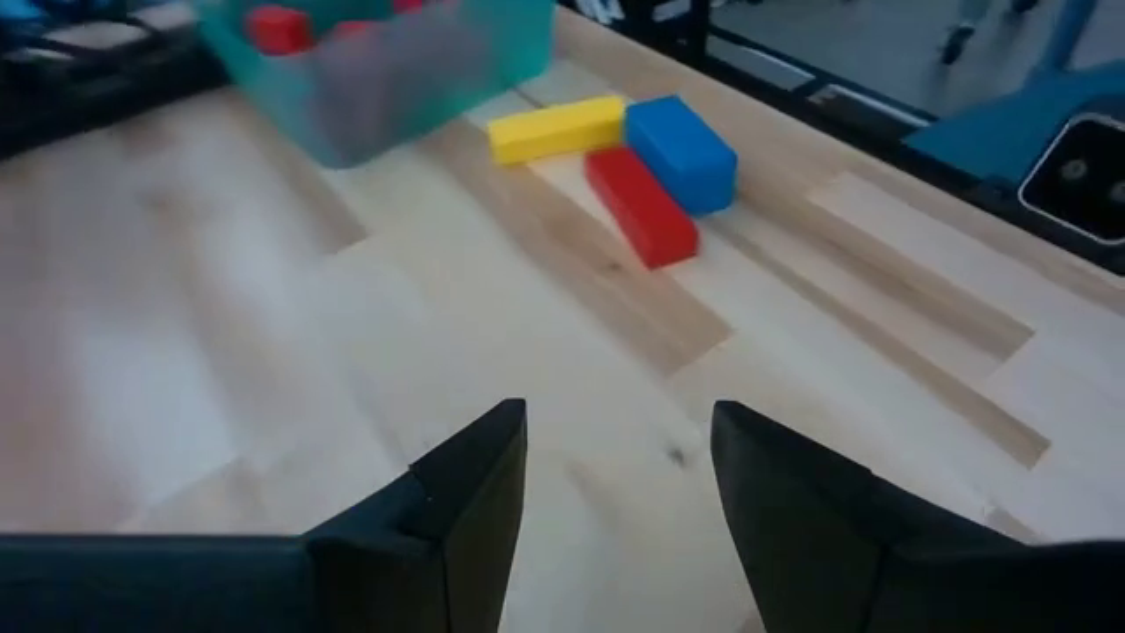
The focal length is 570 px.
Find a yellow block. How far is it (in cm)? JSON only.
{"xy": [556, 125], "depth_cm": 30.7}
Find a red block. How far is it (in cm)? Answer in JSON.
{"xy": [642, 204], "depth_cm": 26.0}
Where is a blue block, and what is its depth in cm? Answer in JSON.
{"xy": [681, 150], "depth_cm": 26.2}
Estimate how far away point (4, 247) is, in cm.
28.7
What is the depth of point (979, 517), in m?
0.176
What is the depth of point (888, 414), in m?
0.201
